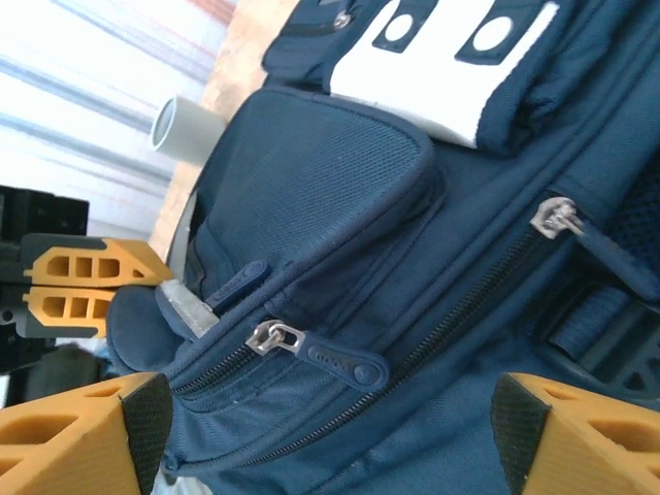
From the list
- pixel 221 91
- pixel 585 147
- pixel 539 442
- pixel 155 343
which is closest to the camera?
pixel 539 442

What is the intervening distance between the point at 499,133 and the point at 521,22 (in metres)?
0.041

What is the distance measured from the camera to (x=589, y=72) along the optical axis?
132 millimetres

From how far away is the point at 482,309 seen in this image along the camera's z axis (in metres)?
0.145

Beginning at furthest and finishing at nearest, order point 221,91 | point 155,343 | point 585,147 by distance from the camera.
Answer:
point 221,91 > point 155,343 > point 585,147

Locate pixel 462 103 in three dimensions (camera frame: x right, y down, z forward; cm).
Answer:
(4.9, -5.4, 15.0)

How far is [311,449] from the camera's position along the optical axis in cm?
16.3

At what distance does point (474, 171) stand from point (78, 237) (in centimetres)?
19.3

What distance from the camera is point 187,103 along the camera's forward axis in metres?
0.502

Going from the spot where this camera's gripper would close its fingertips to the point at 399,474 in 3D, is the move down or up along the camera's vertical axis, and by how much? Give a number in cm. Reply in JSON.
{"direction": "down", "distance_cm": 5.9}

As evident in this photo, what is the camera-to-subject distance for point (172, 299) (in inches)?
7.39

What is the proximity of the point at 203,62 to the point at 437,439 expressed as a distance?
0.706 meters

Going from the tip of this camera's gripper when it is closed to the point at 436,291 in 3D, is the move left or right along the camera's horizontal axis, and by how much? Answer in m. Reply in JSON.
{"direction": "right", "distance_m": 0.036}

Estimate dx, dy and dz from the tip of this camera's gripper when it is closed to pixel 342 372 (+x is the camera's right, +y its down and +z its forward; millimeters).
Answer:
(3, 6, 38)

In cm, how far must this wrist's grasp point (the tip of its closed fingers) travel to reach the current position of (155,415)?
4.0

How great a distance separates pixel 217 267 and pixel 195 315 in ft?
0.163

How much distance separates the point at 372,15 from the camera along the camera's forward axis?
21.6cm

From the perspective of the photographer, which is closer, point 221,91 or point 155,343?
point 155,343

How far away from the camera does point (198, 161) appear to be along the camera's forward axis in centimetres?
52.9

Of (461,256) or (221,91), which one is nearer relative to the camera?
(461,256)

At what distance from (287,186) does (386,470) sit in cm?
13.5

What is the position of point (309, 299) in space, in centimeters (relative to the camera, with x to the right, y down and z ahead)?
(-0.8, 1.9, 14.8)

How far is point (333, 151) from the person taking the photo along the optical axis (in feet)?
0.595

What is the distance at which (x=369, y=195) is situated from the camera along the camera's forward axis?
153mm

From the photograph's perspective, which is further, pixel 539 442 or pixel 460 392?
pixel 460 392

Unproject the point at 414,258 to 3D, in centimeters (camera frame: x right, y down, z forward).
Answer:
(3.0, 0.4, 14.9)

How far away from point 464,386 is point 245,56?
540 millimetres
